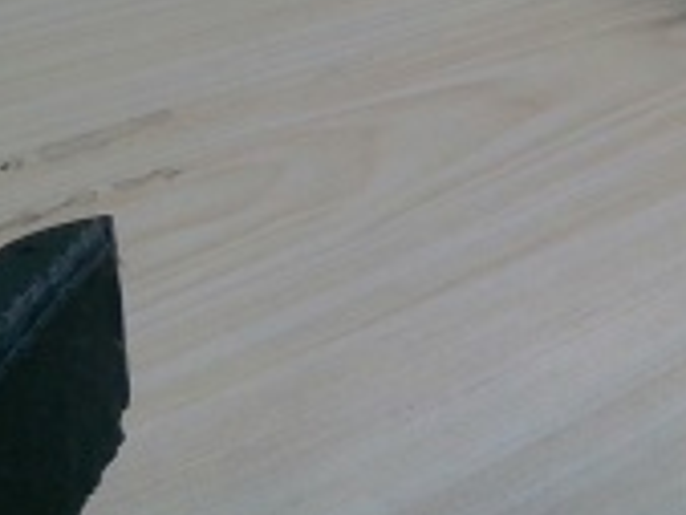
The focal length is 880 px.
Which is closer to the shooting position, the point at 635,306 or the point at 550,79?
the point at 635,306

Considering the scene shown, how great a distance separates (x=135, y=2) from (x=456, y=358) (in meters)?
0.191

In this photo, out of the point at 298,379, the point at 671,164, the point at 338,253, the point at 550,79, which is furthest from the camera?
the point at 550,79

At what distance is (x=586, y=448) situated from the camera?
0.189 m

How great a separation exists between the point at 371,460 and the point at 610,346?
6.4 cm

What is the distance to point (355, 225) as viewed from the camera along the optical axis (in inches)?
9.33

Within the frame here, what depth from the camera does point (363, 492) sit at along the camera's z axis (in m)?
0.184

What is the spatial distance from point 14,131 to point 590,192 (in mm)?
171

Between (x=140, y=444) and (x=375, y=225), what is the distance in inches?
3.28

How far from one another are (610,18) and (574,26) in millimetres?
14

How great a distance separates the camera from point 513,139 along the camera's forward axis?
260 mm

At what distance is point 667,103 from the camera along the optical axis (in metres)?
0.271

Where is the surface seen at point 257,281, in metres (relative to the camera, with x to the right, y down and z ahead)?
(-0.021, 0.006, 0.224)

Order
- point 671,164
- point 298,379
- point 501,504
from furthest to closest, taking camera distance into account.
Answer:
point 671,164
point 298,379
point 501,504

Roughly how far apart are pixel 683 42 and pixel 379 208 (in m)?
0.133

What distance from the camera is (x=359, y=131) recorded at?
0.264 m

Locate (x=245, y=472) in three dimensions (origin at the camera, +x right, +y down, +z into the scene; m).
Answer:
(-0.020, 0.045, 0.188)

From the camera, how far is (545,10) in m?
0.309

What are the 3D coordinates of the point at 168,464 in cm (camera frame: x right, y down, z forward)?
(-3.6, 4.3, 19.0)

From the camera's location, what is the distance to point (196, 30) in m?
0.304

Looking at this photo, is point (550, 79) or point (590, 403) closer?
point (590, 403)

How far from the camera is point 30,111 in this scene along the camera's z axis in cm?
27.5

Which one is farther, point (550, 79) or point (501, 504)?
point (550, 79)
